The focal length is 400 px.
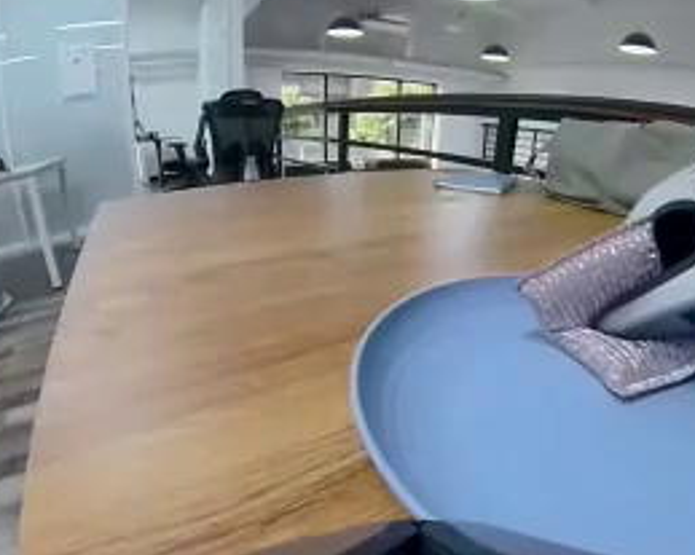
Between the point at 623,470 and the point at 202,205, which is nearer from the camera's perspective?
the point at 623,470

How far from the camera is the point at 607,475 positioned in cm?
13.3

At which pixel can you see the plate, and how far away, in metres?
(648, 457), 0.137 metres

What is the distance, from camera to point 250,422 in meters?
0.191

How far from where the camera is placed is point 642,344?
0.192m

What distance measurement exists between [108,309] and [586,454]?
0.352 metres

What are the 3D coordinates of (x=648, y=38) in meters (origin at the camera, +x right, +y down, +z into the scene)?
(3.564, -3.142, 3.848)

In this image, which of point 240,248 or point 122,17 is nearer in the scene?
point 240,248

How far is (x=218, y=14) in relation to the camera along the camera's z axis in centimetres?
358.7

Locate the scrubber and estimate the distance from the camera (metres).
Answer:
[589,282], 0.206 metres

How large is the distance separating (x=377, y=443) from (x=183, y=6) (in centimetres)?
543.0

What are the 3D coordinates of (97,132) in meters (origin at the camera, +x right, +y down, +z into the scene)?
(-2.156, -1.256, 3.261)

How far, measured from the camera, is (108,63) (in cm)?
314.6

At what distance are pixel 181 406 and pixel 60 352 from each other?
0.129m

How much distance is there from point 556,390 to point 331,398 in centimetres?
12.0

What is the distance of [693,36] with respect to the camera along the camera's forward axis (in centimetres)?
348.4

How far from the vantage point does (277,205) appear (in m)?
0.646

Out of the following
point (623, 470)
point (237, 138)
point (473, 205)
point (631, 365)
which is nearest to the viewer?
point (623, 470)

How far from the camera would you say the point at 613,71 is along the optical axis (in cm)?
445.6
